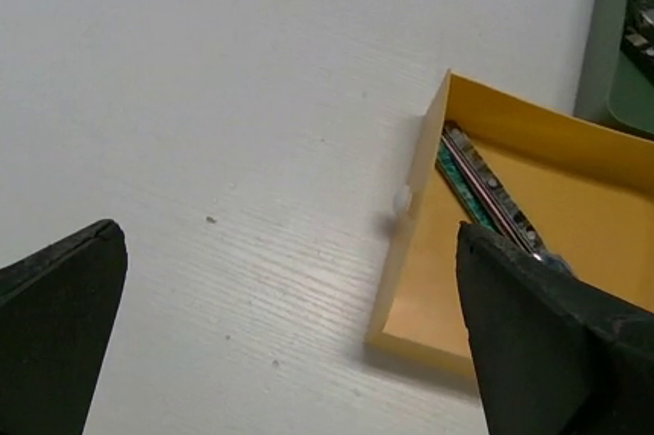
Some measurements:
Should the TCP slide left or right to align with the yellow tray at pixel (x=595, y=210)? Return JSON.
Answer:
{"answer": "right"}
What forward distance along the approach axis separates the fingertips from the yellow tray at pixel (x=595, y=210)? (in millimeters) Return JSON.
Answer:
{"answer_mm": 175}
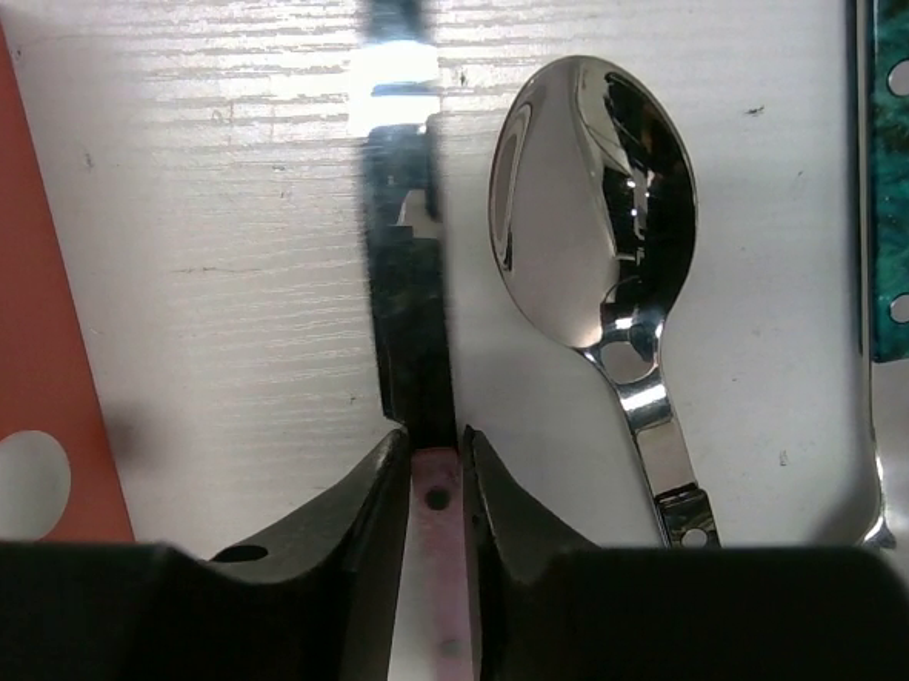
Should the TCP slide left or right to align with the teal-handled utensil at pixel (x=897, y=185)? Return JSON.
Answer:
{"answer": "right"}
What forward distance along the approach axis separates the fingertips from the dark-handled spoon at pixel (x=592, y=200)? (in millimeters) Return JSON.
Answer:
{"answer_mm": 13}
